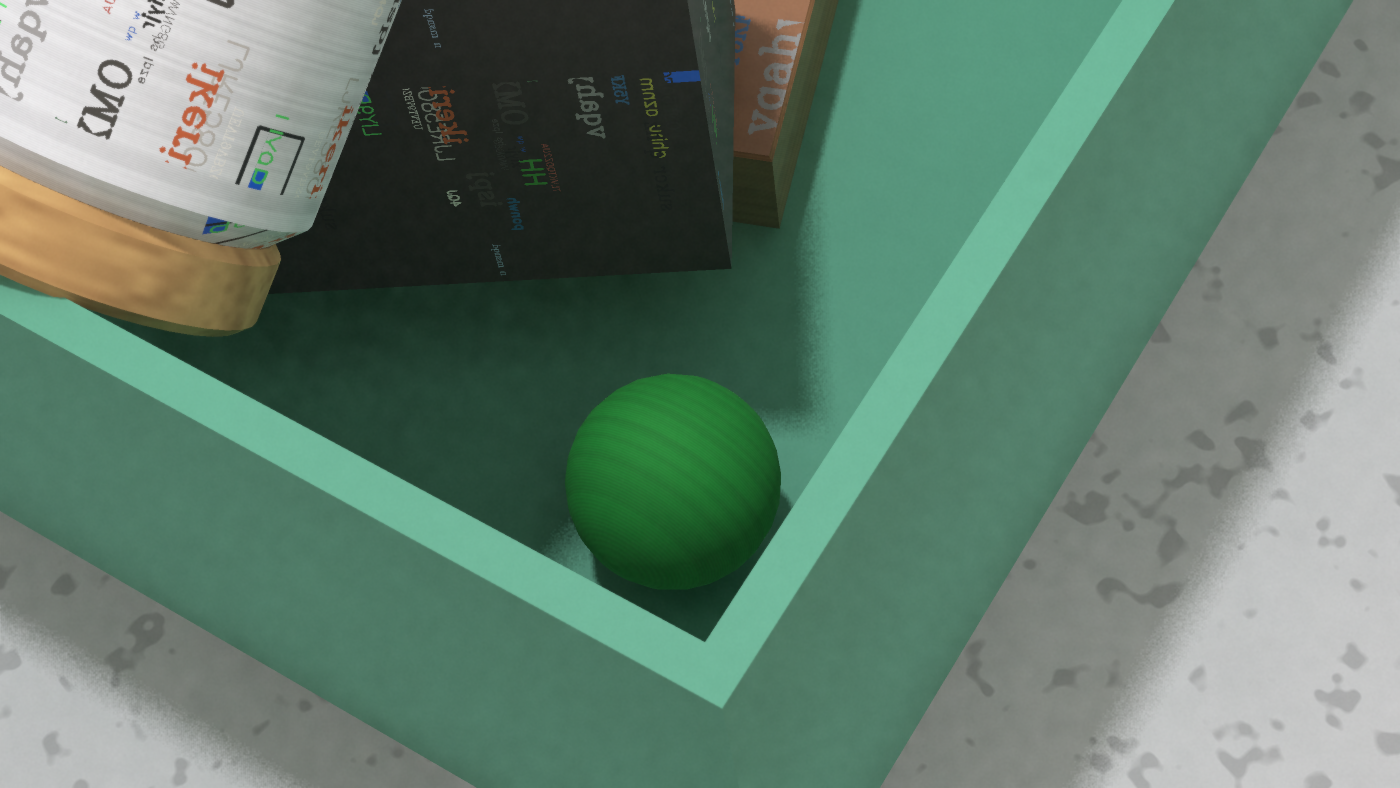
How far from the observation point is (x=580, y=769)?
0.402 m

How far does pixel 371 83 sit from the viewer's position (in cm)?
42.2

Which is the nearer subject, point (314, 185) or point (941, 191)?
point (314, 185)

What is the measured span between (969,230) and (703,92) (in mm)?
96

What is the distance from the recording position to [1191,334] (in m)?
0.489

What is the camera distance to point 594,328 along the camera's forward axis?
498 mm

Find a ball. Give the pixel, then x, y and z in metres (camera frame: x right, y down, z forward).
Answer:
(673, 482), at (-0.005, 0.016, 0.438)

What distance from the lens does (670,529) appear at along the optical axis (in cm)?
43.9

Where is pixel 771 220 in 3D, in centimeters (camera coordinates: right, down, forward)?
(1.4, -3.5, 50.3)

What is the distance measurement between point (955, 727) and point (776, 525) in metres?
0.052

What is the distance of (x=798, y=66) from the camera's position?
49.5 cm

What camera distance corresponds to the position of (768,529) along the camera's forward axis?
454 mm

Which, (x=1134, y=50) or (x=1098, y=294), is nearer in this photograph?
(x=1134, y=50)

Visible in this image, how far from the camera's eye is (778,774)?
0.376m

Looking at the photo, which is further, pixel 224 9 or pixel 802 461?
pixel 802 461

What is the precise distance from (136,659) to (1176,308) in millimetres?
214

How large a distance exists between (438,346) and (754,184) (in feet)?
0.234

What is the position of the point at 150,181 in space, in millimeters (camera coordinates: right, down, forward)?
(-81, -31, 367)
